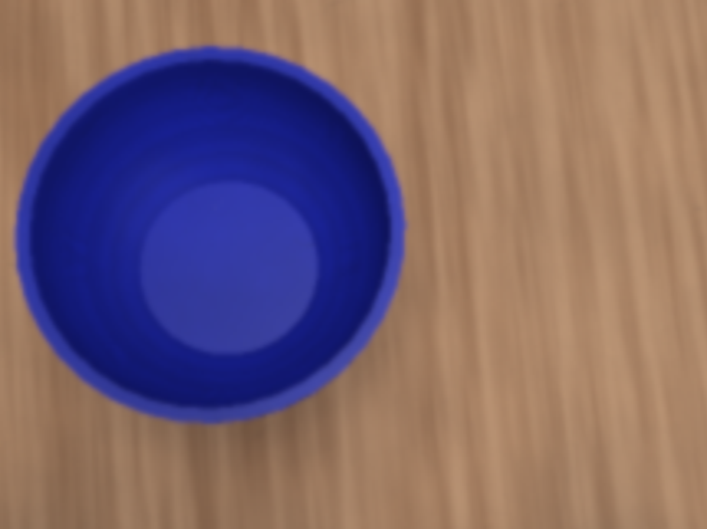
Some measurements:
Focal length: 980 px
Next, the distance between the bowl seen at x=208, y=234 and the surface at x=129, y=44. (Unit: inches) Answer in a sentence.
A string stretched from the bowl seen at x=208, y=234 to the surface at x=129, y=44 would measure 2.2 inches.
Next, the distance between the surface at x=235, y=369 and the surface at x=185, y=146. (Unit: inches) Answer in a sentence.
A string stretched from the surface at x=235, y=369 to the surface at x=185, y=146 would measure 2.2 inches.
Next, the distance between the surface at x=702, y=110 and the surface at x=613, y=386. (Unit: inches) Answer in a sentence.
A string stretched from the surface at x=702, y=110 to the surface at x=613, y=386 would measure 3.0 inches.
